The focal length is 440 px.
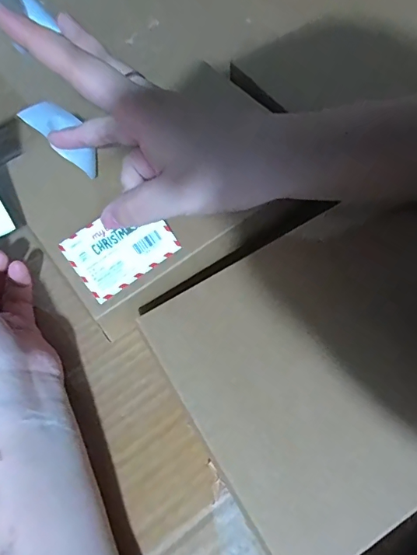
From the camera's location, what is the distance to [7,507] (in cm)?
19.9

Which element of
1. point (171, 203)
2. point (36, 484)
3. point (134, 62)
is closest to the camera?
point (36, 484)

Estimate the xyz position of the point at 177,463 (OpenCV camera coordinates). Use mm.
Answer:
(-18, 111, 262)

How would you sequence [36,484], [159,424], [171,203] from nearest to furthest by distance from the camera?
[36,484], [171,203], [159,424]

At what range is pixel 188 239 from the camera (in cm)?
29.3

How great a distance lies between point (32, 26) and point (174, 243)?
140mm

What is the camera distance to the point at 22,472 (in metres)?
0.209

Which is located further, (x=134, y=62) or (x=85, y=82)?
(x=134, y=62)

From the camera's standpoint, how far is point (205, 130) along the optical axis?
0.741 feet

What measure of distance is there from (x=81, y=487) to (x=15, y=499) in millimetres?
33

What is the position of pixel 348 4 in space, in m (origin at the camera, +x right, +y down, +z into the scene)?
(0.158, -0.307, 0.494)

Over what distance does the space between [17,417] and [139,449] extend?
81 mm

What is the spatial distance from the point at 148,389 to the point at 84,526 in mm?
92

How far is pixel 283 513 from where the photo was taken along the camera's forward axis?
0.210m

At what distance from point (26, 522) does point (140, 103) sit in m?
0.206

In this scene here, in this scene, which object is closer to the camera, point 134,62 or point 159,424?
point 159,424

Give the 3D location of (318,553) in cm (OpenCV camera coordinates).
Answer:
(5.0, 12.6, 20.1)

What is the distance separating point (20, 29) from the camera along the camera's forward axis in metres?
0.211

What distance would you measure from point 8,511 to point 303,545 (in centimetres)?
13.5

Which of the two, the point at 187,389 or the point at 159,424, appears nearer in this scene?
the point at 187,389

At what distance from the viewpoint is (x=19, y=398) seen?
0.226 meters

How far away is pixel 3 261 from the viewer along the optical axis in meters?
0.300

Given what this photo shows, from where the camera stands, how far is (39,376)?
9.55 inches
